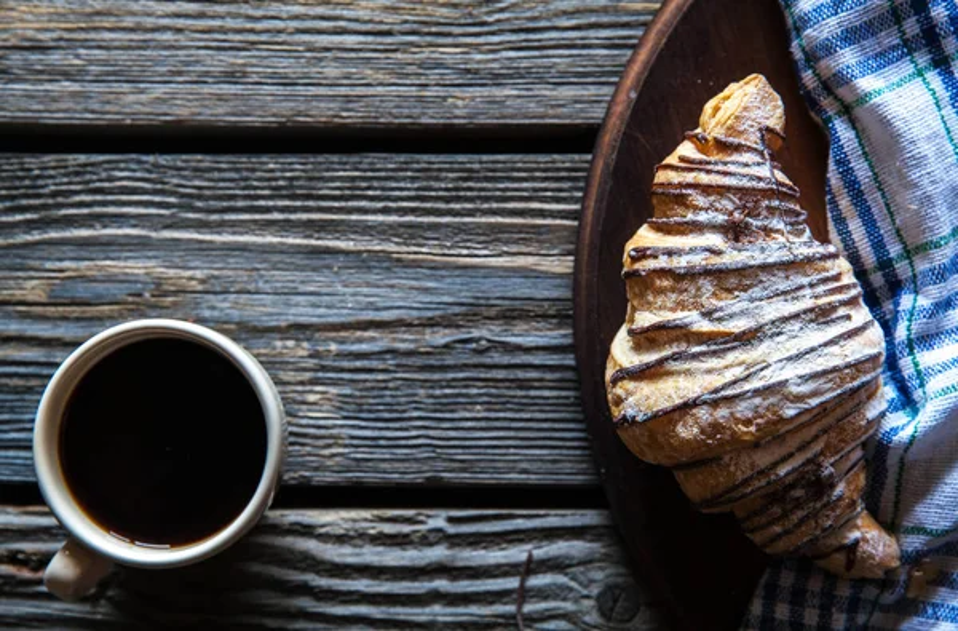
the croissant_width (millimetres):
84
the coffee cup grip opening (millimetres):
81
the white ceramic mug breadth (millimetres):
78
